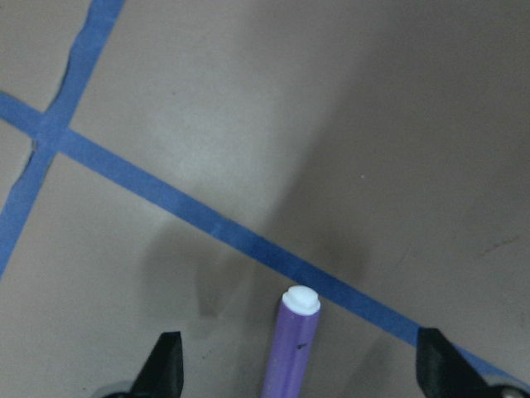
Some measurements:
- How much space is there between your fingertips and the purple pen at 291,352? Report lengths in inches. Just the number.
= 0.4
